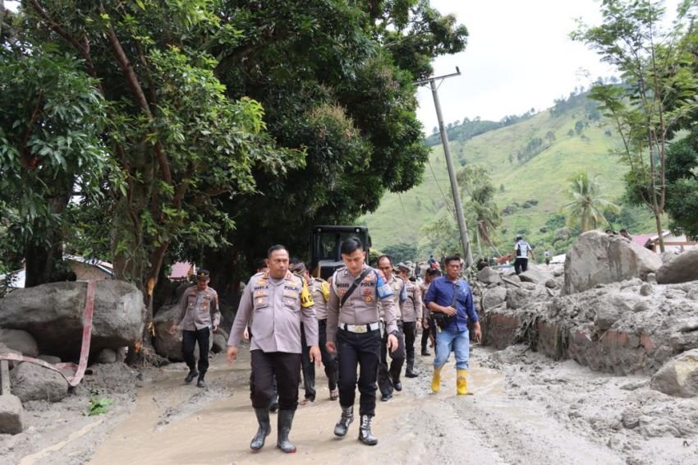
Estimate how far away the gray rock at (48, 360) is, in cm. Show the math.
Edge pixels: (37, 357), (61, 360)
Actual size ≈ 32.6 cm
Size in the image = √((61 - 37)² + (360 - 357)²) = 24 px
Focal length ≈ 600 px
Distance = focal length × actual size / size in the image = 600 × 32.6 / 24 = 815.0 cm
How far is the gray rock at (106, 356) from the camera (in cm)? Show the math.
Edge pixels: (96, 356), (117, 356)
Actual size ≈ 31.5 cm
Size in the image = 117 - 96 = 21 px
Distance = focal length × actual size / size in the image = 600 × 31.5 / 21 = 900.0 cm
